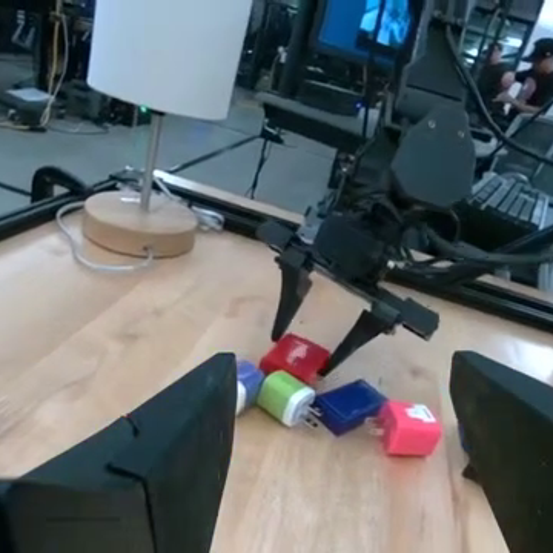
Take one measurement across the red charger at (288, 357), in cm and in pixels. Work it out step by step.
Actual size: about 4.5 cm
Edge pixels: (271, 349), (318, 372)
Apparent size = sqrt((318 - 271)^2 + (372 - 349)^2) = 52 px
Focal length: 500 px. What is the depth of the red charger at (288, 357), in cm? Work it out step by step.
Depth = focal length * actual size / apparent size = 500 * 4.5 / 52 = 43.3 cm
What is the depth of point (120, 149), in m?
4.14
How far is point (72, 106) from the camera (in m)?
4.60
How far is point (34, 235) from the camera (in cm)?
56.4
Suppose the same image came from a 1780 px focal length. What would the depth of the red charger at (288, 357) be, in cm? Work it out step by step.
Depth = focal length * actual size / apparent size = 1780 * 4.5 / 52 = 154.0 cm
